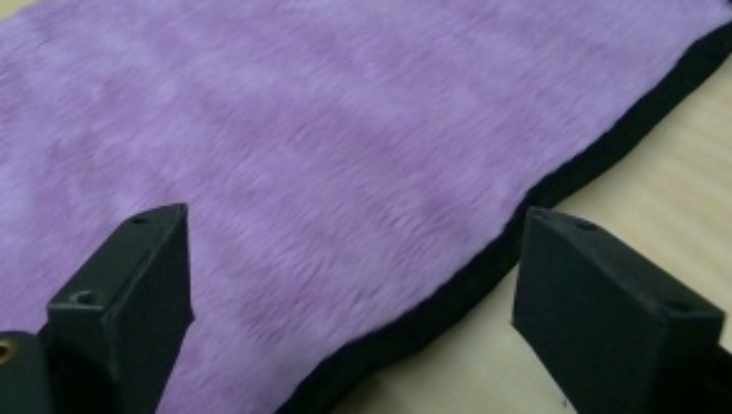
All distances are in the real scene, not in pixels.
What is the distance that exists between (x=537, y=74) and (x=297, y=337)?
0.117 metres

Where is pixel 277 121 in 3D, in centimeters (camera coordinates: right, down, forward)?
(-2.9, -2.8, 17.6)

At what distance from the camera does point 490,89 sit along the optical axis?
0.184 metres

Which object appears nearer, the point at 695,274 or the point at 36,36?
the point at 695,274

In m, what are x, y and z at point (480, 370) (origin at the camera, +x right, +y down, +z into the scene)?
(0.029, 0.042, 0.145)

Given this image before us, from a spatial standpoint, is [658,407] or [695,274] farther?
[695,274]

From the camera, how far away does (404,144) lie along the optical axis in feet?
0.568

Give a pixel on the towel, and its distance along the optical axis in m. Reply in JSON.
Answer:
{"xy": [297, 114], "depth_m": 0.178}

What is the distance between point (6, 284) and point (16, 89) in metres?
0.076

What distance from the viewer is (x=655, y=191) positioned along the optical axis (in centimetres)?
17.7

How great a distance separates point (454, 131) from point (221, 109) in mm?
76

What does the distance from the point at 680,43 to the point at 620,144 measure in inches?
1.93

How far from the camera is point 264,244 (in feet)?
0.504

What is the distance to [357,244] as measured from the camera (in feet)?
0.507

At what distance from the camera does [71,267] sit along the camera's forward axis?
146 mm

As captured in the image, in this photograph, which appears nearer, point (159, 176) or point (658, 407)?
point (658, 407)

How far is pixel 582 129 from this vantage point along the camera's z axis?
0.577 feet

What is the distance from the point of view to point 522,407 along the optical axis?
5.54 inches
